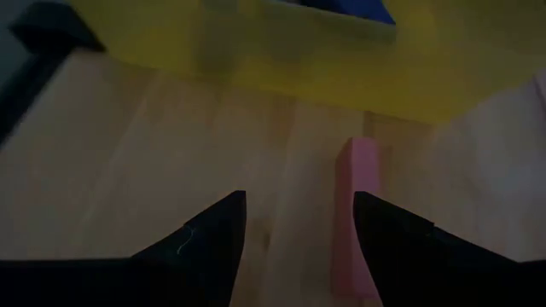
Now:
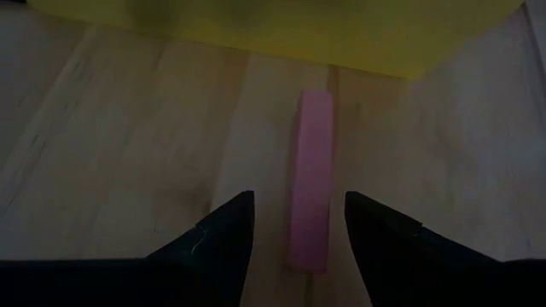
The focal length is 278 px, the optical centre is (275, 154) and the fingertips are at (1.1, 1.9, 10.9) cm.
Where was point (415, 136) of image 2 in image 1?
[442, 176]
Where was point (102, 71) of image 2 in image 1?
[170, 113]
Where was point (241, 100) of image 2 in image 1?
[290, 143]
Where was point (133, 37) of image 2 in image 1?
[196, 84]
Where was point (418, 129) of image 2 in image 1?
[445, 170]
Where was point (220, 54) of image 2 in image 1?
[270, 100]
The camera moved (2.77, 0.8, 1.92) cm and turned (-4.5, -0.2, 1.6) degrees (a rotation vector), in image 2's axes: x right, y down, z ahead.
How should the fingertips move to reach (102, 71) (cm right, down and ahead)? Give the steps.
Match in image 1: (170, 113)
Lens distortion: small
Without the rotation = (170, 113) rotated by (4.5, 0.2, -1.6) degrees = (168, 93)
Disparity in x = 168 - 102 = 66 px
Pixels from centre = 168 - 275 = -107 px
Depth = (focal length * move right - pixels from centre * move ahead) / disparity = (278 * 2.77 - (-107) * 1.92) / 66 = (770.06 - (-205.44)) / 66 = 975.5 / 66 = 14.8 cm
Right of the camera = (x - centre x) * depth / focal length = (102 - 275) * 14.8 / 278 = -9.2 cm
Down from the camera = (y - centre y) * depth / focal length = (71 - 154) * 14.8 / 278 = -4.4 cm
Offset = (right, down, depth) - fingertips = (-9.2, -4.4, 14.8) - (1.1, 1.9, 10.9) = (-10.3, -6.3, 3.9) cm
Between the fingers? no
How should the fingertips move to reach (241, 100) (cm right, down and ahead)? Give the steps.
Match in image 1: (290, 143)
Lens distortion: small
Without the rotation = (290, 143) rotated by (4.5, 0.2, -1.6) degrees = (290, 121)
Disparity in x = 290 - 241 = 49 px
Pixels from centre = 290 - 275 = 15 px
Depth = (focal length * move right - pixels from centre * move ahead) / disparity = (278 * 2.77 - 15 * 1.92) / 49 = (770.06 - 28.8) / 49 = 741.26 / 49 = 15.1 cm
Right of the camera = (x - centre x) * depth / focal length = (241 - 275) * 15.1 / 278 = -1.8 cm
Down from the camera = (y - centre y) * depth / focal length = (100 - 154) * 15.1 / 278 = -2.9 cm
Offset = (right, down, depth) - fingertips = (-1.8, -2.9, 15.1) - (1.1, 1.9, 10.9) = (-2.9, -4.8, 4.2) cm
Between the fingers? no
